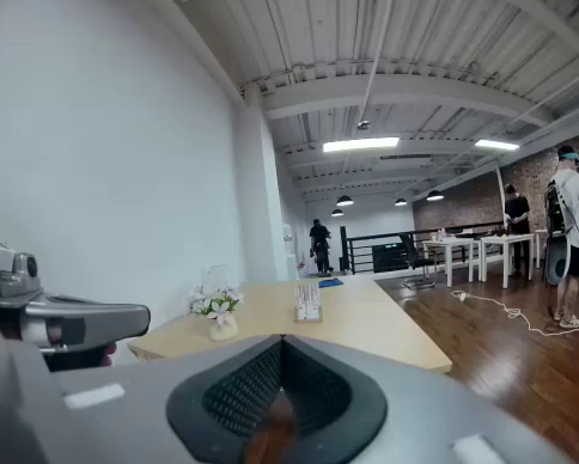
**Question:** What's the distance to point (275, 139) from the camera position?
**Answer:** approx. 319.2cm

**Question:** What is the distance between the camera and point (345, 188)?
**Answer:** approx. 501.7cm

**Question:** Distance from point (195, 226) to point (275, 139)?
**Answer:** approx. 278.5cm

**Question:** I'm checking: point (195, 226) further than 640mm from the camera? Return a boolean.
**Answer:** true

